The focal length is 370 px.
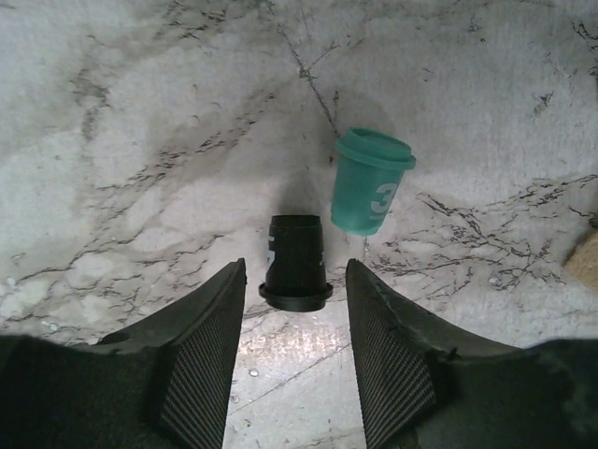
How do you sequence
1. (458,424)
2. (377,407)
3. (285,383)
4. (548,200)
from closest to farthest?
(458,424) → (377,407) → (548,200) → (285,383)

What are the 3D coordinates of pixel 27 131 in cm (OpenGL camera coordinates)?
(-13.6, 4.7, -18.1)

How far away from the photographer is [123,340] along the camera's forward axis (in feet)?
0.235

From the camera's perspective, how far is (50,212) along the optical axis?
19.2 cm

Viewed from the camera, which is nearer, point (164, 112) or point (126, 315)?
point (164, 112)

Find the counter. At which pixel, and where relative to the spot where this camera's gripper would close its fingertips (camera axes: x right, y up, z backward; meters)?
(140, 140), offset (-0.074, 0.061, -0.033)

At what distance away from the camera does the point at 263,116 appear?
0.587ft

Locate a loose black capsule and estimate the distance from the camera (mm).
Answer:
(296, 262), 169 mm

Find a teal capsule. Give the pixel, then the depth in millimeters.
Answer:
(369, 192), 159 millimeters

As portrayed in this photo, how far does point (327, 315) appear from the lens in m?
0.207

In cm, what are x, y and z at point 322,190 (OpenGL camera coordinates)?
(1.1, 1.9, -18.9)

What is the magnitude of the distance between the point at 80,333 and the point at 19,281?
4.4 cm

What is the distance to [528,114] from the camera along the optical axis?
0.586ft

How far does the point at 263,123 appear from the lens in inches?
7.08

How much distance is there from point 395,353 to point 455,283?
0.143m

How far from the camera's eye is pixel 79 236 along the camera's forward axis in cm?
19.5

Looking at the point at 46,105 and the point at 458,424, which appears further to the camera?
the point at 46,105

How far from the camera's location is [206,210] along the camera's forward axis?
19.1 centimetres

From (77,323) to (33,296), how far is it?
28mm

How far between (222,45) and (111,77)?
0.183ft
